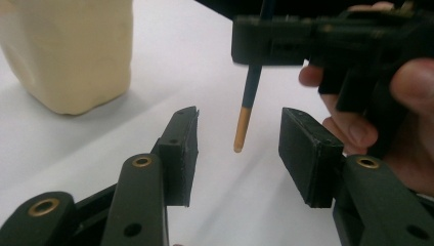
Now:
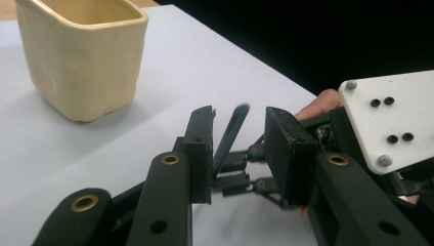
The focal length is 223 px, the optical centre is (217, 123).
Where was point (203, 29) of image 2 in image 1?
[210, 13]
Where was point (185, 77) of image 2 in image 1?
[190, 63]
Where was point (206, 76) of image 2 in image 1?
[213, 61]
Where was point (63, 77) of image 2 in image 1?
[36, 60]
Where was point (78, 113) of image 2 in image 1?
[62, 104]
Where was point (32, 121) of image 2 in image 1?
[13, 116]
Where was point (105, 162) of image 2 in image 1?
[95, 159]
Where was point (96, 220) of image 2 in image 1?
on the gripper
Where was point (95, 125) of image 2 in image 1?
[85, 118]
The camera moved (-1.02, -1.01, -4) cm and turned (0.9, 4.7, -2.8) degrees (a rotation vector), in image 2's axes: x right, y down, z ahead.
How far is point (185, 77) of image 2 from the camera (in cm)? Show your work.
Match in image 1: (190, 63)
Lens distortion: small
With the camera's turn undone = (190, 63) rotated by (-0.9, -4.7, 2.8) degrees = (174, 64)
Parallax in y = 64 - 77 = -13 px
Pixels from centre = 64 - 123 = -59 px
Depth = (focal length · move down - pixels from centre · move ahead) / parallax = (223 · (-1.01) - (-59) · (-4)) / (-13) = (-225.23 - 236) / (-13) = -461.23 / (-13) = 35.5 cm
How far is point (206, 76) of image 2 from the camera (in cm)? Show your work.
Match in image 1: (213, 61)
Lens distortion: small
With the camera's turn undone = (213, 61) rotated by (-0.9, -4.7, 2.8) degrees = (198, 64)
Parallax in y = 64 - 76 = -12 px
Pixels from centre = 64 - 123 = -59 px
Depth = (focal length · move down - pixels from centre · move ahead) / parallax = (223 · (-1.01) - (-59) · (-4)) / (-12) = (-225.23 - 236) / (-12) = -461.23 / (-12) = 38.4 cm
